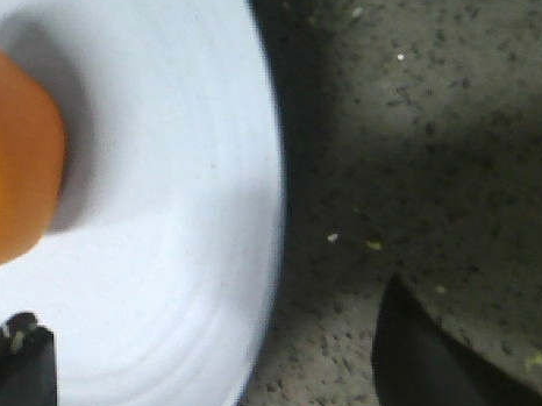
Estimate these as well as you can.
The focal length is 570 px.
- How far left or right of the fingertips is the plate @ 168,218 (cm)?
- Roughly 1.3 cm left for the plate @ 168,218.
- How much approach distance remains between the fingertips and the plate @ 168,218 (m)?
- 0.069 m forward.
